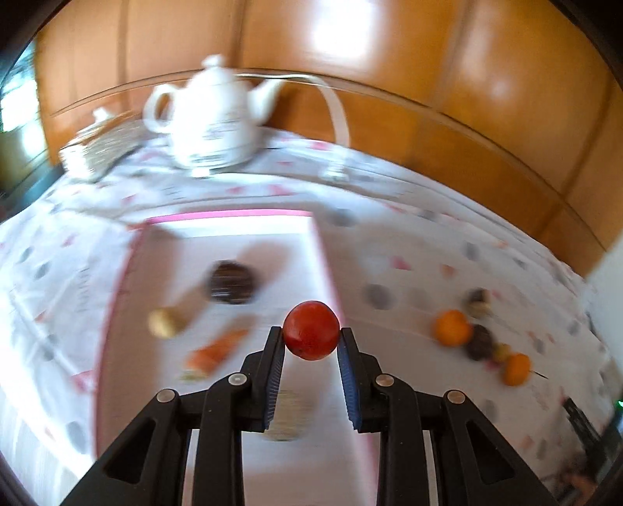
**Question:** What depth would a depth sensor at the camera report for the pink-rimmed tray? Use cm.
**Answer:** 24.1

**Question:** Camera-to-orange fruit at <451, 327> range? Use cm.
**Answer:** 19.4

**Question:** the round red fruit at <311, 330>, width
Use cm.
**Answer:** 2.8

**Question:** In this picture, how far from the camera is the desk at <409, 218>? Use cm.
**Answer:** 30.9

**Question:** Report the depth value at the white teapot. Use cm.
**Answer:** 26.5

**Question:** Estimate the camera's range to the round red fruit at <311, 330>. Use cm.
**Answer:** 10.7

